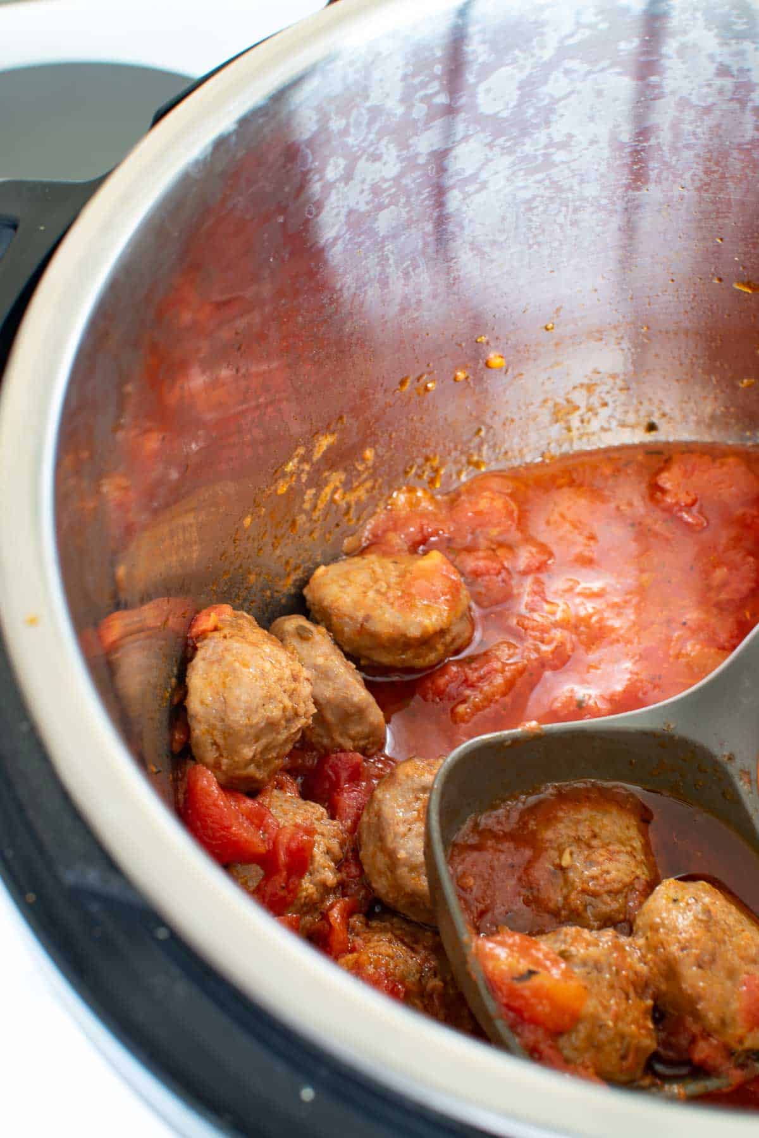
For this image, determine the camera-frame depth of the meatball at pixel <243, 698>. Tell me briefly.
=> The depth of the meatball at pixel <243, 698> is 323 mm.
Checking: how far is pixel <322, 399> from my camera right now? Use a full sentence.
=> From where the picture was taken, pixel <322, 399> is about 387 mm away.
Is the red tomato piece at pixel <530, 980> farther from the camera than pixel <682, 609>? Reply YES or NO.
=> NO.
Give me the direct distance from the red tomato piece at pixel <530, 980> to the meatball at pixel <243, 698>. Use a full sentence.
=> The vector from the red tomato piece at pixel <530, 980> to the meatball at pixel <243, 698> has a length of 83 mm.
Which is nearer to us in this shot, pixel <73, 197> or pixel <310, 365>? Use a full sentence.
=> The nearer to the camera, of pixel <73, 197> and pixel <310, 365>, is pixel <73, 197>.
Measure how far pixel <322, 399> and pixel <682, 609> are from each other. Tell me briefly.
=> The distance from pixel <322, 399> to pixel <682, 609> is 110 mm.
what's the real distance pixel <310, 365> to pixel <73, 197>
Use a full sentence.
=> Measured point to point, pixel <310, 365> and pixel <73, 197> are 91 mm apart.
